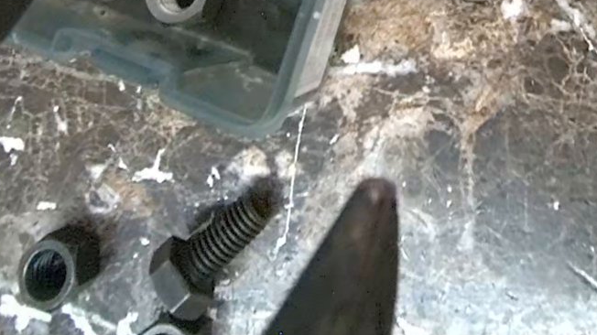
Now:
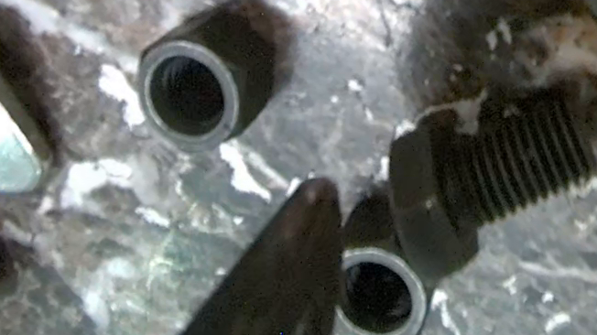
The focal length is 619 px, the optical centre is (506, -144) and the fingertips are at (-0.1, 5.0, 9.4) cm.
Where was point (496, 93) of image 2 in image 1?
[218, 211]
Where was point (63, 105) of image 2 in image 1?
out of view
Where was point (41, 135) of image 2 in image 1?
out of view
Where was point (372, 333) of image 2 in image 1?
out of view
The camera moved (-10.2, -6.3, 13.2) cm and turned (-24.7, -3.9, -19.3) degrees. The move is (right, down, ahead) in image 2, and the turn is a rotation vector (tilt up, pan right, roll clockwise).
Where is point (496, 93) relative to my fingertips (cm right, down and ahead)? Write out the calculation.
Match in image 1: (218, 211)
Lens distortion: small
With the camera's turn undone = (218, 211) rotated by (24.7, 3.9, 19.3) degrees = (248, -179)
Shift in y = -179 - 93 = -272 px
Pixels from centre = -179 - (-144) = -35 px
Depth = (focal length * move down - pixels from centre * move ahead) / shift = (619 * (-6.3) - (-35) * 13.2) / (-272) = (-3899.7 - (-462)) / (-272) = -3437.7 / (-272) = 12.6 cm
Right of the camera: about -0.2 cm
Down from the camera: about 4.5 cm
Offset = (right, down, depth) - fingertips = (-0.2, 4.5, 12.6) - (-0.1, 5.0, 9.4) = (-0.1, -0.5, 3.2) cm
Would the fingertips close on that exact spot? no
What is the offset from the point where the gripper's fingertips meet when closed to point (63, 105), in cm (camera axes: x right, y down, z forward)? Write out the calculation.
Match in image 1: out of view, so can't triangulate
Estimated depth: about 13.2 cm
Right of the camera: about -9.5 cm
Down from the camera: about 5.0 cm
Offset = (right, down, depth) - fingertips = (-9.5, 5.0, 13.2) - (-0.1, 5.0, 9.4) = (-9.4, 0.0, 3.8) cm
Would the fingertips close on that exact spot? no
